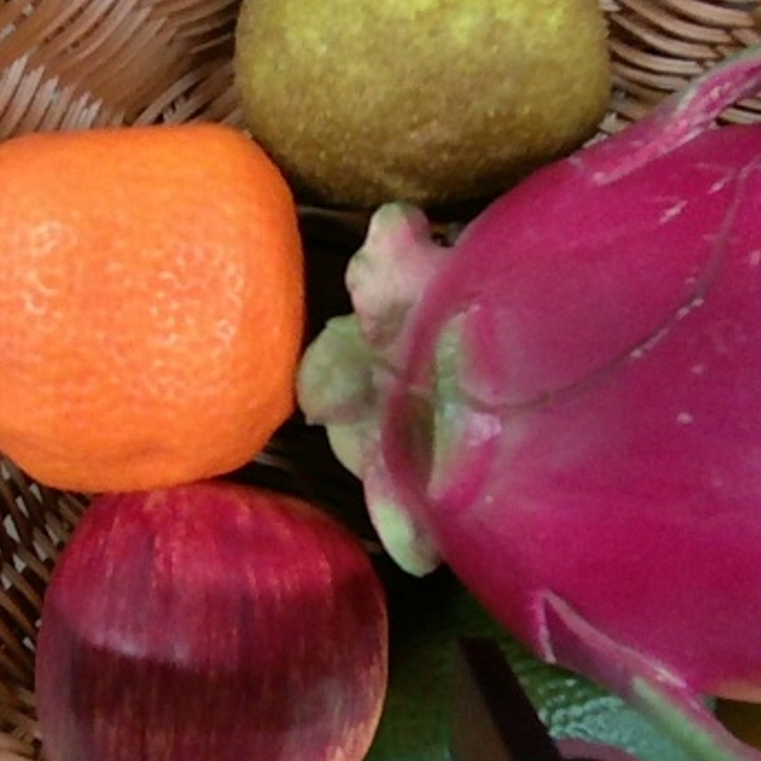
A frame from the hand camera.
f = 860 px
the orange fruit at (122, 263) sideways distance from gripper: 1 cm left
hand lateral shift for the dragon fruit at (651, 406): 6 cm right
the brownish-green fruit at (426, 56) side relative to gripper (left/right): right
